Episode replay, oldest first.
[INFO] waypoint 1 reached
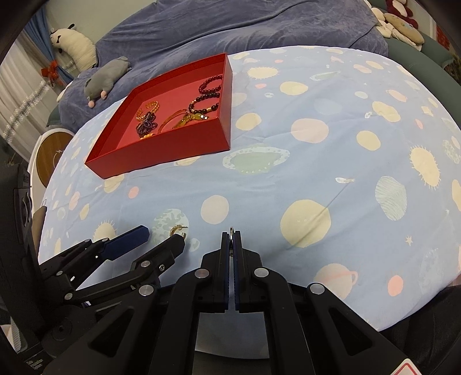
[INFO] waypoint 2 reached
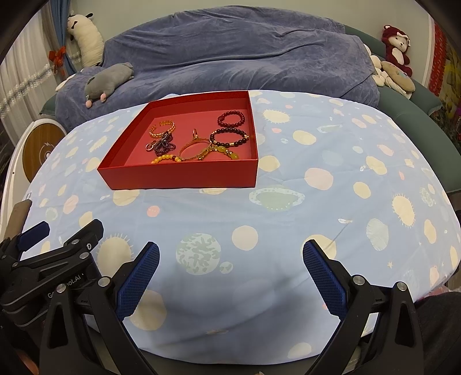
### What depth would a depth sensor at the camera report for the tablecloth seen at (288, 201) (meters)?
0.225 meters

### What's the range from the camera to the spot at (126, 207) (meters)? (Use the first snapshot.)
0.212 meters

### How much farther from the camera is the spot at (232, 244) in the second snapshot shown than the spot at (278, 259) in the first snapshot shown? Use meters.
0.059 meters

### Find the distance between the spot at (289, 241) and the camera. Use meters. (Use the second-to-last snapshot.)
0.141 meters

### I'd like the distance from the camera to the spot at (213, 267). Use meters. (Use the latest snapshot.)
0.179 meters

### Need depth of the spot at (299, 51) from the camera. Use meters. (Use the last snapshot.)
0.883 meters

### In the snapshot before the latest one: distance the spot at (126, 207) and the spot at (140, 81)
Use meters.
0.928 meters

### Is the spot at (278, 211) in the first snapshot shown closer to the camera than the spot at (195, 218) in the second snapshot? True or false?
true

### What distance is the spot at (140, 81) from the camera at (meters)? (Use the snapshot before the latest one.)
0.762 meters

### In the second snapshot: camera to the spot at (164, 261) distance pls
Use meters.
0.185 meters

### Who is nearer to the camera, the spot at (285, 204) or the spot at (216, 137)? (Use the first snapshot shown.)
the spot at (285, 204)

